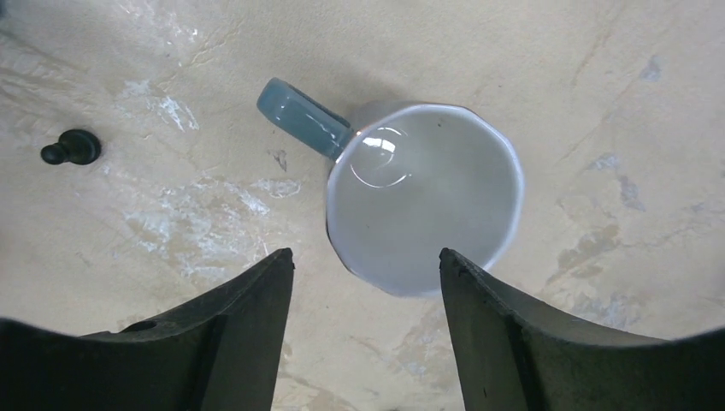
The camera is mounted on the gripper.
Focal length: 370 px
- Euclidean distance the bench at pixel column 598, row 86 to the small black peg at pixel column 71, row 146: 13.6 inches
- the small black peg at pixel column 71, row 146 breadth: 0.8 inches
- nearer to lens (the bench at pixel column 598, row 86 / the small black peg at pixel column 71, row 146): The small black peg
